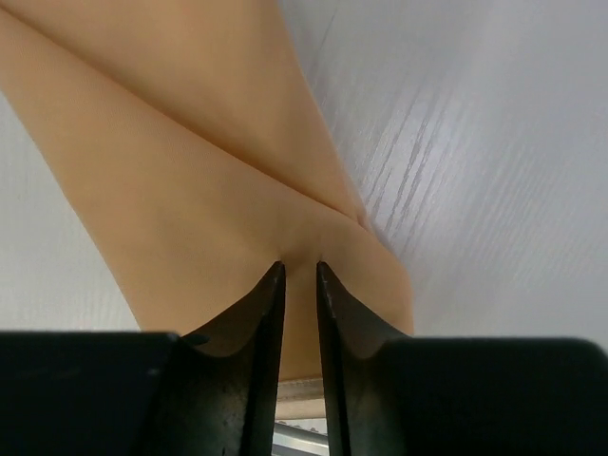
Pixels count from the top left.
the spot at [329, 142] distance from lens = 14.6 cm.
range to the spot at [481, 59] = 13.6 cm.
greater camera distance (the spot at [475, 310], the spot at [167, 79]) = The spot at [475, 310].
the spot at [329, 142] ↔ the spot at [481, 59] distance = 6.3 cm.
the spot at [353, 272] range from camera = 15.7 cm.
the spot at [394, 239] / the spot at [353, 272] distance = 2.4 cm.
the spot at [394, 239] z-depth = 16.3 cm.
